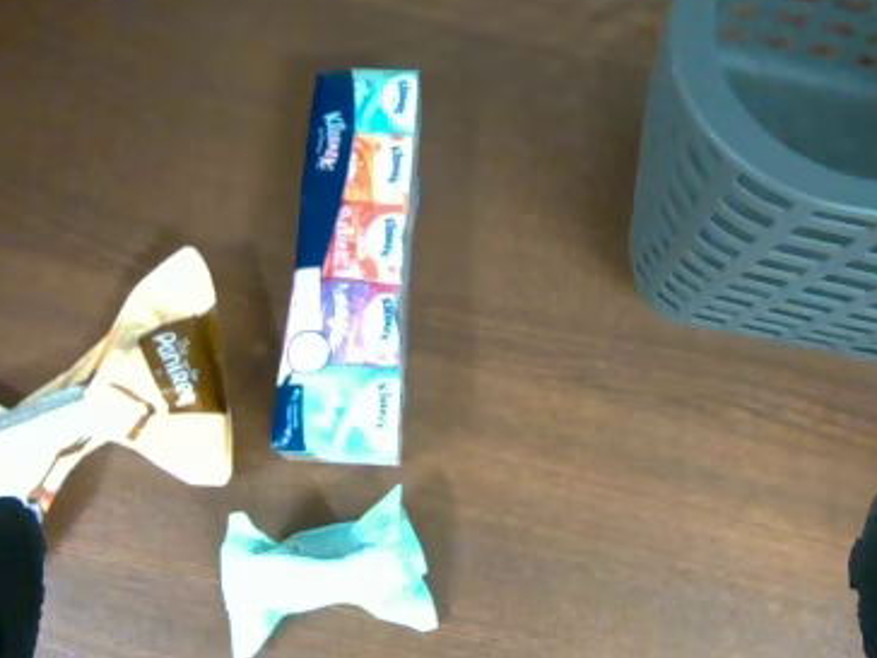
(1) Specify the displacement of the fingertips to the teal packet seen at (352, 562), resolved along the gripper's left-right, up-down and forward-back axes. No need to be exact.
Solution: Head 7 centimeters left, 27 centimeters down and 25 centimeters forward.
